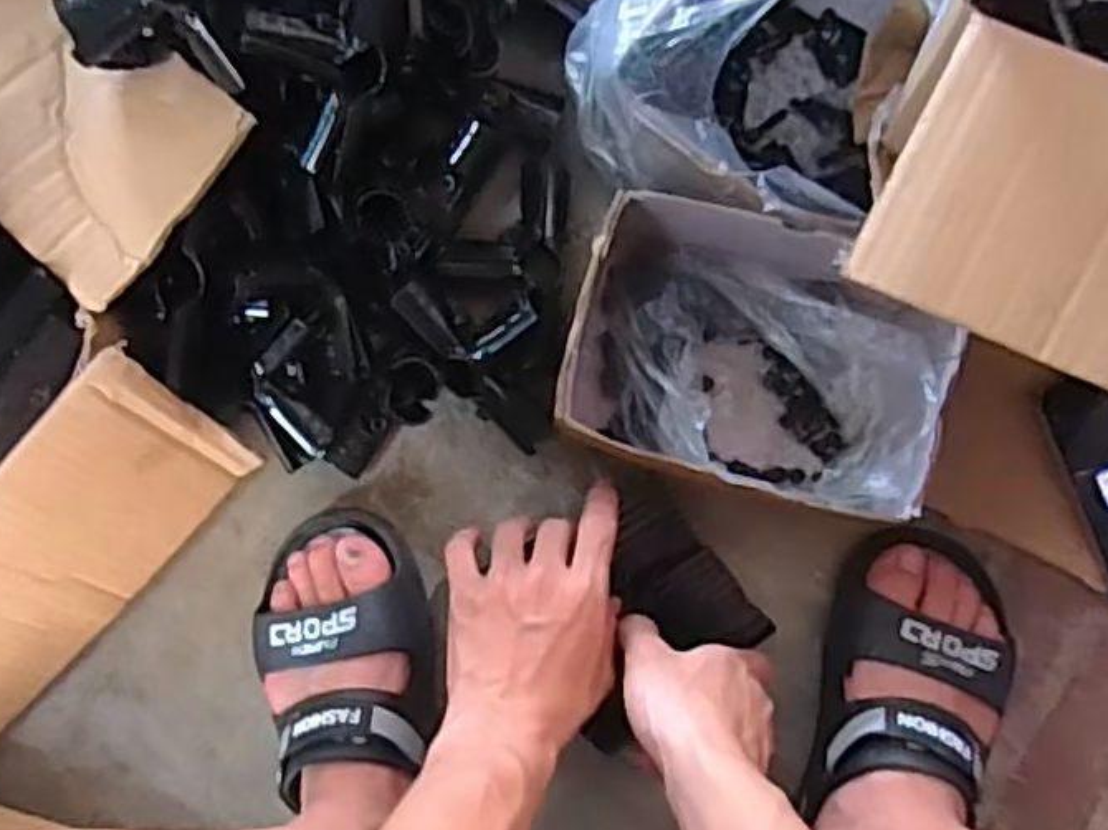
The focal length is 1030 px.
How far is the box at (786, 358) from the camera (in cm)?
62.1
